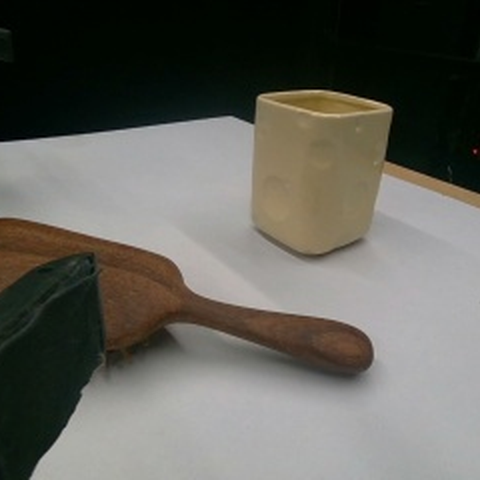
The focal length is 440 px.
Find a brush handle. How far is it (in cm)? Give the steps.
Position in the image: (319, 341)
Opposite edges: (185, 303), (373, 357)
Span in the image = √((373 - 185)² + (357 - 303)²) = 196 px
Real span ≈ 10.0 cm
Distance from the camera = focal length · real span / span in the image = 440 · 10.0 / 196 = 22.4 cm
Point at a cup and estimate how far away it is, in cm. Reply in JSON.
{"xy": [319, 127], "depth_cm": 28.3}
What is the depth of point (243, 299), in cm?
28.6
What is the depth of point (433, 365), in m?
0.241
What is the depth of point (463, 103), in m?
1.769
